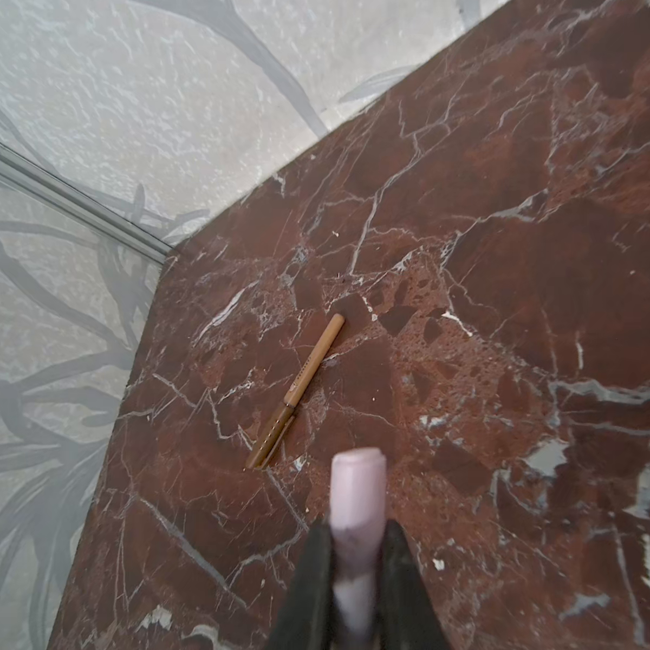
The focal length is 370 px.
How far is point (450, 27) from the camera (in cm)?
38.4
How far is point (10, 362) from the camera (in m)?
0.49
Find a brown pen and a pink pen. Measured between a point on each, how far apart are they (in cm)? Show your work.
Brown pen: pixel (272, 429), depth ~ 29.8 cm
Pink pen: pixel (355, 520), depth ~ 8.0 cm
Difference across the image ~ 7.5 cm
Depth difference = 29.8 - 8.0 = 21.8 cm
Distance = sqrt(difference across the image**2 + depth difference**2) = sqrt(7.5**2 + 21.8**2) = 23.1 cm
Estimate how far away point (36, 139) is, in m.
0.51
